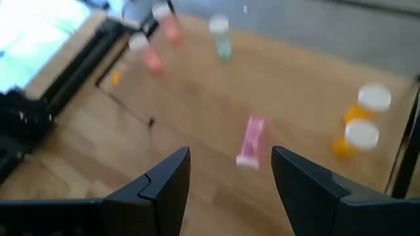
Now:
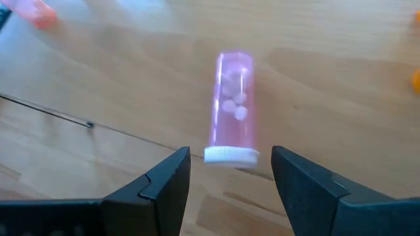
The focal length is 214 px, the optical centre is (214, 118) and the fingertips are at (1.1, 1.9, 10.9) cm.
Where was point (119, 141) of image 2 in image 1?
[168, 138]
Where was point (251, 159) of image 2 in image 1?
[256, 166]
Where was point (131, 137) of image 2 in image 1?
[180, 138]
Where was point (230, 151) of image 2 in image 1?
[248, 160]
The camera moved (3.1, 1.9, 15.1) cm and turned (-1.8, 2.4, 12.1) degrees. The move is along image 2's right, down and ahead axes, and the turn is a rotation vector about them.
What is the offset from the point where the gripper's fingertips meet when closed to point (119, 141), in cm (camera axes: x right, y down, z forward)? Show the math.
Match in image 1: (168, 138)
Lens distortion: small
Corrected for the turn = (168, 138) rotated by (1.8, -2.4, -12.1) degrees = (163, 142)
Shift in x = 163 − 119 = 44 px
Pixels from centre = 163 − 214 = -51 px
Depth = (focal length × move right − pixels from centre × move ahead) / shift = (214 × 3.1 − (-51) × 15.1) / 44 = (663.4 − (-770.1)) / 44 = 1433.5 / 44 = 32.6 cm
Right of the camera ≈ -14.6 cm
Down from the camera ≈ 3.5 cm
Offset = (right, down, depth) − fingertips = (-14.6, 3.5, 32.6) − (1.1, 1.9, 10.9) = (-15.7, 1.6, 21.7) cm
Between the fingers? no
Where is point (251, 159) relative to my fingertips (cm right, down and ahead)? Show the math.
Match in image 1: (256, 166)
Lens distortion: small
Corrected for the turn = (256, 166) rotated by (1.8, -2.4, -12.1) degrees = (255, 150)
Shift in y = 150 − 159 = -9 px, too small to triangulate
Depth ≈ 10.2 cm
Right of the camera = (x − centre x) × depth / focal length = (251 − 214) × 10.2 / 214 = 1.8 cm
Down from the camera = (y − centre y) × depth / focal length = (159 − 118) × 10.2 / 214 = 2.0 cm
Offset = (right, down, depth) − fingertips = (1.8, 2.0, 10.2) − (1.1, 1.9, 10.9) = (0.7, 0.1, -0.7) cm
Between the fingers? yes
